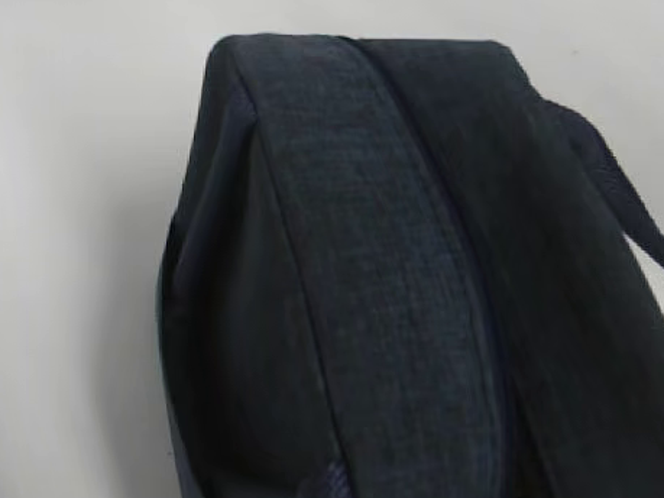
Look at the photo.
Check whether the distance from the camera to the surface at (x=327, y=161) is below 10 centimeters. no
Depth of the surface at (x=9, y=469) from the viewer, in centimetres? 32.8
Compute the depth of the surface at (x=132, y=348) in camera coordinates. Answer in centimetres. 37.0
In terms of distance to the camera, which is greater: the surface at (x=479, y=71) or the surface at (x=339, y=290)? surface at (x=479, y=71)
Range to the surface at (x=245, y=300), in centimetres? 22.2
